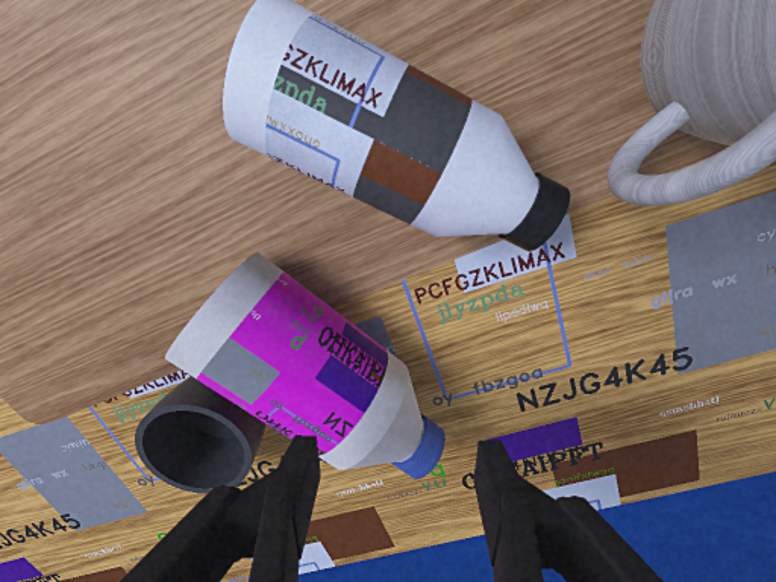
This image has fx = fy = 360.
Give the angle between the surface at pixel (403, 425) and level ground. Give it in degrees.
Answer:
Roughly 54°.
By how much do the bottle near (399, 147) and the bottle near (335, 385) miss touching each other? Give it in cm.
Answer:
Roughly 4.1 cm.
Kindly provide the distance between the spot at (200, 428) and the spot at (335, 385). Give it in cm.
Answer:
Roughly 13.2 cm.
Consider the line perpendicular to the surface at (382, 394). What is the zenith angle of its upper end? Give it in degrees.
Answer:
Roughly 52°.
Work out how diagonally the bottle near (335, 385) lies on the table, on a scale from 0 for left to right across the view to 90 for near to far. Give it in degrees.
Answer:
Roughly 41°.
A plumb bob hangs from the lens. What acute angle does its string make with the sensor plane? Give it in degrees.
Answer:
Roughly 68°.
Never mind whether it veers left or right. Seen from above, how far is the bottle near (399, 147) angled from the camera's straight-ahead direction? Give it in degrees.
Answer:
Roughly 68°.
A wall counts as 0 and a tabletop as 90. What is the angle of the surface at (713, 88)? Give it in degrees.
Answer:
Roughly 5°.
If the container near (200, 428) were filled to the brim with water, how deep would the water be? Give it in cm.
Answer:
Roughly 3.4 cm.
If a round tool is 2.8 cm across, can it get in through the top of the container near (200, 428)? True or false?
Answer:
True.
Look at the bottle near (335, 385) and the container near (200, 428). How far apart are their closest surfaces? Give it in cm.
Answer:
Roughly 1.6 cm.
